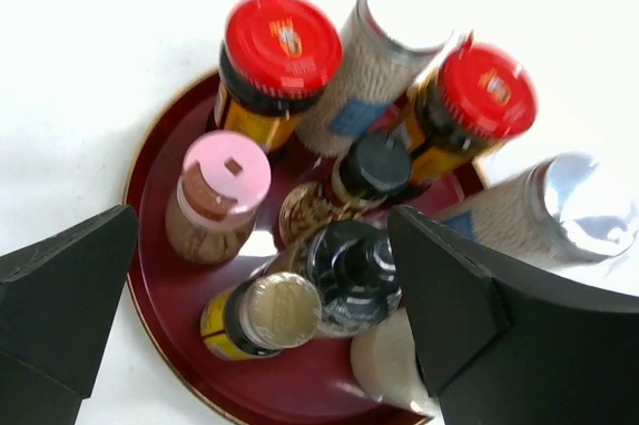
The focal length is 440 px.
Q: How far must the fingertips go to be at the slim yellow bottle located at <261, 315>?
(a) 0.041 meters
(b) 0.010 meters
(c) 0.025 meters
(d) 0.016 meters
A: a
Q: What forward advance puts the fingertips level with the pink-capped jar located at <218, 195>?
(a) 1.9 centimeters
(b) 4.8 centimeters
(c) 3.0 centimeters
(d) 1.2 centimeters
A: b
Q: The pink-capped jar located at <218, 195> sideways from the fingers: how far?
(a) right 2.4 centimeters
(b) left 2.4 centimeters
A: b
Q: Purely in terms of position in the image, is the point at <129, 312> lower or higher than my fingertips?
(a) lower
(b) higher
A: a
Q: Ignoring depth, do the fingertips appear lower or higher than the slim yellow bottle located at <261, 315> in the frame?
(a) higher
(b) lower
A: a
